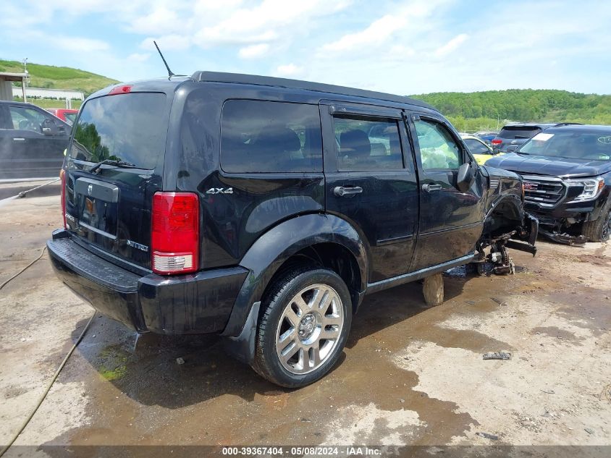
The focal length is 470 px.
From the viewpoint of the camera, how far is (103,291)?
2704mm

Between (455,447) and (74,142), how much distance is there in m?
3.35

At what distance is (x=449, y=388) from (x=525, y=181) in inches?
207

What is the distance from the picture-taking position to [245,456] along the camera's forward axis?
251 centimetres

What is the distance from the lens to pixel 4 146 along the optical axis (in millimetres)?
9831

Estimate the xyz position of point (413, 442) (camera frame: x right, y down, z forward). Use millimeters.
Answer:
(613, 1210, 2645)

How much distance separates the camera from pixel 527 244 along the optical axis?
219 inches

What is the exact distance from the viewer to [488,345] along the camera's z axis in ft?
12.7

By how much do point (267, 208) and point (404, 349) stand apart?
178cm

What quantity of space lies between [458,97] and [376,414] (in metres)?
76.6

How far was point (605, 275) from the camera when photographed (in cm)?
588

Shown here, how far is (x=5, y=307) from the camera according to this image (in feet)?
14.0

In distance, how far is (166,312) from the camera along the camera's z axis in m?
2.51

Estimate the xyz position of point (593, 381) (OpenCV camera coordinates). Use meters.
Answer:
(2.06, 1.09, 3.34)

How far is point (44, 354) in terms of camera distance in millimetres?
3514

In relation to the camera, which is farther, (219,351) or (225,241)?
(219,351)

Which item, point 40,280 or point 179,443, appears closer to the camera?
point 179,443

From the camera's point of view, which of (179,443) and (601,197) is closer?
(179,443)

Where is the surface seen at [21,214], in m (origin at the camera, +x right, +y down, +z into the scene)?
(-4.85, -0.25, 7.96)

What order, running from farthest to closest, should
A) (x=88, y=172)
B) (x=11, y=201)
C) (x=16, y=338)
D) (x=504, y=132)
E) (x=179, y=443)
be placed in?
(x=504, y=132) > (x=11, y=201) > (x=16, y=338) > (x=88, y=172) > (x=179, y=443)

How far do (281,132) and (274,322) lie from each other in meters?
1.19

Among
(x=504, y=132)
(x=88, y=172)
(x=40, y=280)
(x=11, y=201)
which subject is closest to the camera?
(x=88, y=172)

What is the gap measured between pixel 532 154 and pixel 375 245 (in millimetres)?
6243
